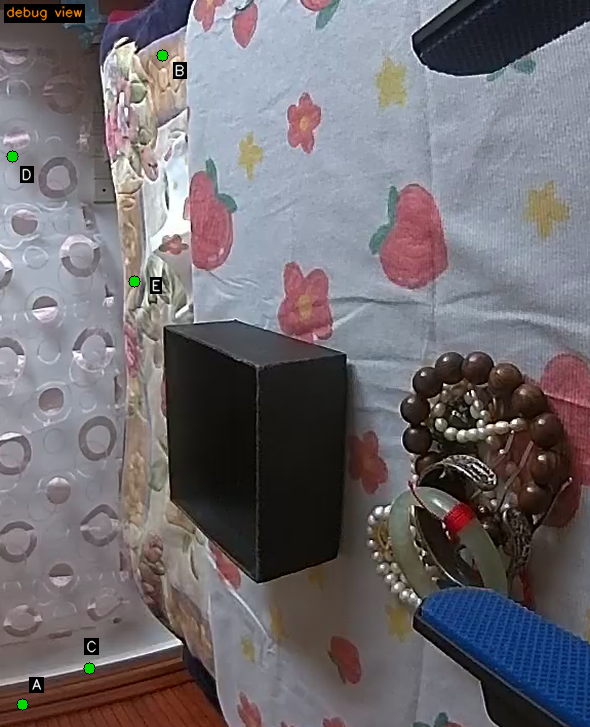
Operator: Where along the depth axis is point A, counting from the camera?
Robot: about 47.2 in
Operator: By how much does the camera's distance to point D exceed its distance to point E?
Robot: about 20.3 in
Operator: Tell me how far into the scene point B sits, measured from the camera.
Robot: about 43.9 in
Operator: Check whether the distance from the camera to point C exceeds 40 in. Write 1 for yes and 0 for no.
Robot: 1
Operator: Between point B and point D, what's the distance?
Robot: about 42.0 in
